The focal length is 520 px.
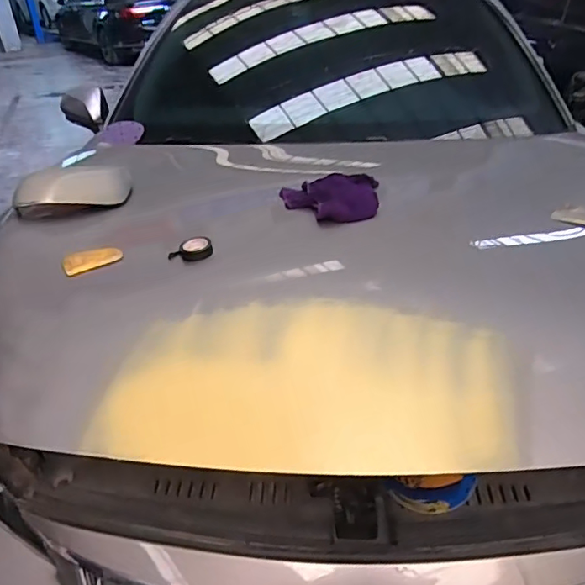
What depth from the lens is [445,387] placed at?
66.8 centimetres

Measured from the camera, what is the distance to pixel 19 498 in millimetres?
821

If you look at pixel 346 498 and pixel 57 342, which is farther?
pixel 346 498

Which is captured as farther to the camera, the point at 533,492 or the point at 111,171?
the point at 111,171

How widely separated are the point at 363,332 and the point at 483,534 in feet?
1.071

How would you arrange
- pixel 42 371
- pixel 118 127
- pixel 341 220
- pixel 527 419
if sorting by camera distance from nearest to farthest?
pixel 527 419, pixel 42 371, pixel 341 220, pixel 118 127

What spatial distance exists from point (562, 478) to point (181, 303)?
2.097ft

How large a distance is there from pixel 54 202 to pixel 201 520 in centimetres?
70.1

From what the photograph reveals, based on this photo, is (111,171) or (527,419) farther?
(111,171)

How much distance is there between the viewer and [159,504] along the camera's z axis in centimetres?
80.0

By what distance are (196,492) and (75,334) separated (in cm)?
30.7

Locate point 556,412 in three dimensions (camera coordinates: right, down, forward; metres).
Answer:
(0.333, 0.152, 0.662)

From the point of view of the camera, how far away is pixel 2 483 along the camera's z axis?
0.875 metres

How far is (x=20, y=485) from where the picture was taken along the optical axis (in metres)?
0.855

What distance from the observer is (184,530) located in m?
0.757

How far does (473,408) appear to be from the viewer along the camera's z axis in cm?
64.9

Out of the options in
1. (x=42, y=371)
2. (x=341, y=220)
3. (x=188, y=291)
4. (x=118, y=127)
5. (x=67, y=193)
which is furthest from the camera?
(x=118, y=127)

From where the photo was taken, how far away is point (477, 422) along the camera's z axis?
64.0cm

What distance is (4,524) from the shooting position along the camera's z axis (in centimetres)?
87.5

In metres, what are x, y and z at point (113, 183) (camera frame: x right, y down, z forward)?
(-0.390, -0.237, 1.138)

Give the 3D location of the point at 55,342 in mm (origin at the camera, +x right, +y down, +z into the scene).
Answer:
(-341, 72, 753)

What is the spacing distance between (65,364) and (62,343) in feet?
0.117

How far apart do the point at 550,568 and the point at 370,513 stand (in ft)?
0.881
